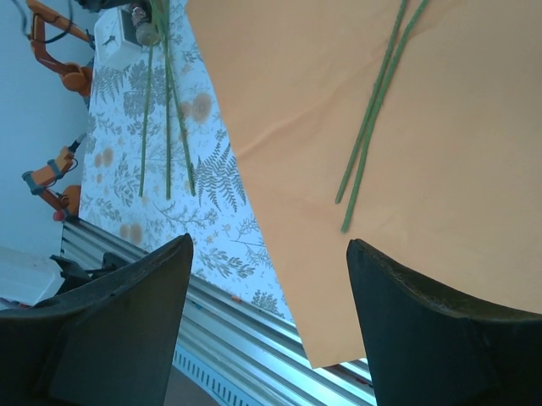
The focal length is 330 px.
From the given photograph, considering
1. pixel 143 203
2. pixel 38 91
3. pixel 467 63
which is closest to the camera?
pixel 467 63

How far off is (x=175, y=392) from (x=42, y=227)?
49.9 centimetres

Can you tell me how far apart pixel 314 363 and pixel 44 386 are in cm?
37.1

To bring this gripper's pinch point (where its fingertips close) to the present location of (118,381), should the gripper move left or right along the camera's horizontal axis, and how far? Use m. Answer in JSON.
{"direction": "left", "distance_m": 0.036}

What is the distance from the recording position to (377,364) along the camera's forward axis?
0.356ft

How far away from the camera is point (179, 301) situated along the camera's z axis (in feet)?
0.427

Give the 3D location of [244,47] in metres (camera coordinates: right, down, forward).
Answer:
(-0.039, -0.211, 0.453)

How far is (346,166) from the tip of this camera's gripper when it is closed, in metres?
0.237

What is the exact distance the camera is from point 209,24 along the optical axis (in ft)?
1.625

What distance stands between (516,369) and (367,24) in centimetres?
37.3

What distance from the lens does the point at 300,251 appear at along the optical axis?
0.398m

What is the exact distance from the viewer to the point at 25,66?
674 millimetres

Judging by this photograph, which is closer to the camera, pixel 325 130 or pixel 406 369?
pixel 406 369

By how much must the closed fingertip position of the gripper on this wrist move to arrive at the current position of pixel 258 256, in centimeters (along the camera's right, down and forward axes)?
(-1.7, 5.3, 28.8)

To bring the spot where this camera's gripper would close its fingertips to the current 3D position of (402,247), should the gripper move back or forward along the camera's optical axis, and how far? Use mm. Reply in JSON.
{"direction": "forward", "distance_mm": 180}

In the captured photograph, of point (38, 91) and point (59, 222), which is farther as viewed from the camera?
point (59, 222)

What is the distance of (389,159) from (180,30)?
408 millimetres

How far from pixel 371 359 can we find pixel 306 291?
0.282 m

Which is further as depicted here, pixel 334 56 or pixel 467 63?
pixel 334 56

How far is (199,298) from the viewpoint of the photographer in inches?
19.96

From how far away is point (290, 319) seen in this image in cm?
40.7

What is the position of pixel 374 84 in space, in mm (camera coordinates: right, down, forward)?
(106, -122, 343)

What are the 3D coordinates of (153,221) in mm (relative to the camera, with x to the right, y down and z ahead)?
(-206, 34, 576)

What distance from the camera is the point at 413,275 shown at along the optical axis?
0.099 metres

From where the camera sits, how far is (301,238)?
1.304ft

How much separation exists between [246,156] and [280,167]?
60 millimetres

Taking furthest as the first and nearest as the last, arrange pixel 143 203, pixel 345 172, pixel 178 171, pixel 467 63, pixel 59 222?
1. pixel 59 222
2. pixel 143 203
3. pixel 178 171
4. pixel 345 172
5. pixel 467 63
